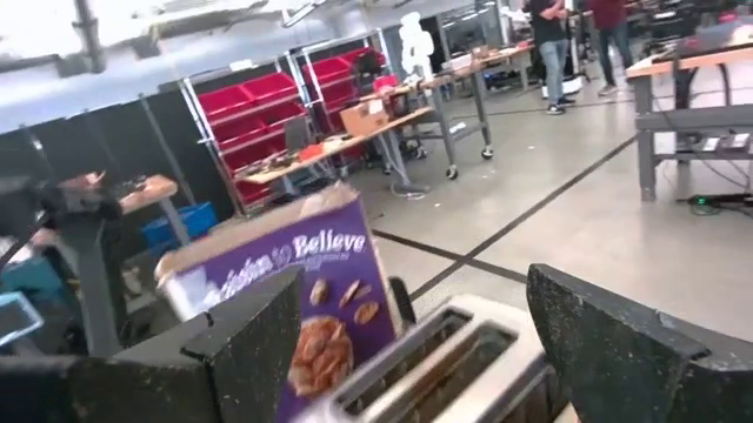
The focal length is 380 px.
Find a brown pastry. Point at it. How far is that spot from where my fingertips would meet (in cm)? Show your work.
Where the fingertips would meet: pixel (415, 278), depth ≈ 10.9 cm
Brown pastry: pixel (367, 310), depth ≈ 43.4 cm
Ahead = object depth - fingertip depth = 43.4 - 10.9 = 32.5 cm
Right of the fingertips ≈ -2.2 cm
Down from the fingertips ≈ 9.2 cm
Distance = √(ahead² + right² + down²) = √(32.5² + (-2.2)² + 9.2²) = 33.8 cm
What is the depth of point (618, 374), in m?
0.071
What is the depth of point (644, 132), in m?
2.068
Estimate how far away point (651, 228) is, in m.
1.895
